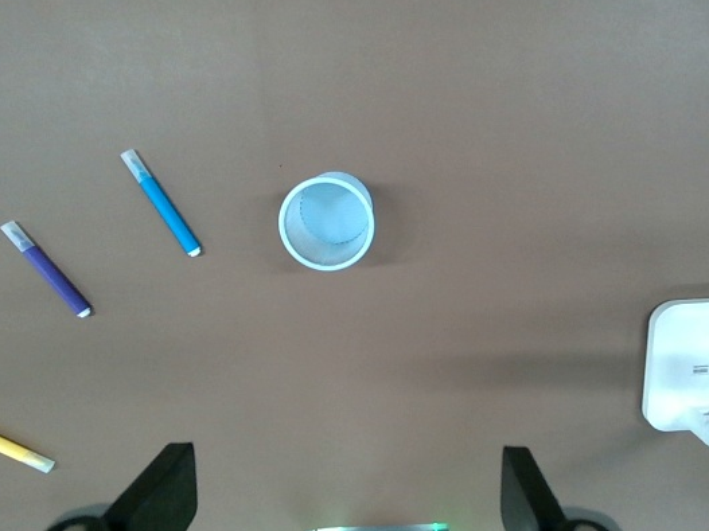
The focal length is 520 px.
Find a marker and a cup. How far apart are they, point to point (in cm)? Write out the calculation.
Marker: pixel (145, 179), depth ≈ 56.7 cm
Cup: pixel (327, 213), depth ≈ 57.3 cm
Gap in the image plane ≈ 20.2 cm
Depth gap = 57.3 − 56.7 = 0.6 cm
Total distance = √(gap in the image plane² + depth gap²) = √(20.2² + 0.6²) = 20.2 cm
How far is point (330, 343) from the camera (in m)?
0.624
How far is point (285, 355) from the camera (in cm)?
62.9
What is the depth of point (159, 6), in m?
0.524
